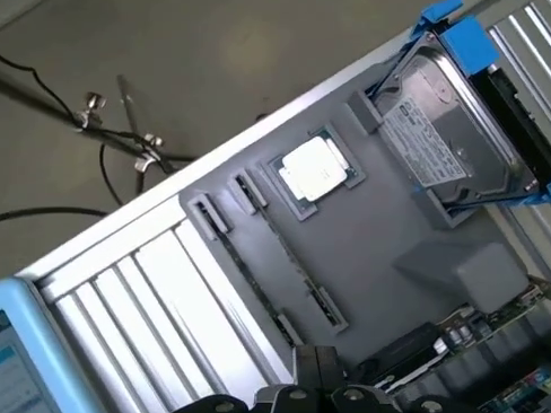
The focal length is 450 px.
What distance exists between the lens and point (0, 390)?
0.330m

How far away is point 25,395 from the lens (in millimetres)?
329

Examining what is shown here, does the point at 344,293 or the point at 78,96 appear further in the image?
the point at 78,96

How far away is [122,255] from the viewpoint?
0.367 meters

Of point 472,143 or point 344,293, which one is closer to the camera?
point 472,143

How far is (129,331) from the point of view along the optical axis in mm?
367

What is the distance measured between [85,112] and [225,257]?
32.0 cm

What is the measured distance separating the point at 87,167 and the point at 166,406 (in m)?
1.000

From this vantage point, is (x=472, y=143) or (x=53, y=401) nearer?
(x=472, y=143)

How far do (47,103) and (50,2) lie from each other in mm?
1060

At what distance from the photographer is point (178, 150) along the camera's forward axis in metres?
1.231

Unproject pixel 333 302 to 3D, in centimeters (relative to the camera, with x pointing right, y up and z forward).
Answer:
(4.4, -7.2, 33.6)

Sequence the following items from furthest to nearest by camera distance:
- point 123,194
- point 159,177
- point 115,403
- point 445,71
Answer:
point 123,194, point 159,177, point 115,403, point 445,71

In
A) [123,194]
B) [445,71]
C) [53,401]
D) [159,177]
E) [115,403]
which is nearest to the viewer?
[445,71]

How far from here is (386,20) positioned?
1263mm

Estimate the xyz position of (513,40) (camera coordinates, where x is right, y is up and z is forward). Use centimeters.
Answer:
(20.8, 14.6, 37.9)

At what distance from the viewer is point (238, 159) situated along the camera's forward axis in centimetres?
36.4

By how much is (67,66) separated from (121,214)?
1.082m

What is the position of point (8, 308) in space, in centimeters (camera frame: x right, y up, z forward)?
(-19.8, -7.6, 33.1)

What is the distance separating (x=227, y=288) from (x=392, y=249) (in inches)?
5.44

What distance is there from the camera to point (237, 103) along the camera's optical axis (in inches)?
49.00

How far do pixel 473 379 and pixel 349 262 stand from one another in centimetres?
13.8

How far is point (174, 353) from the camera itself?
14.43 inches
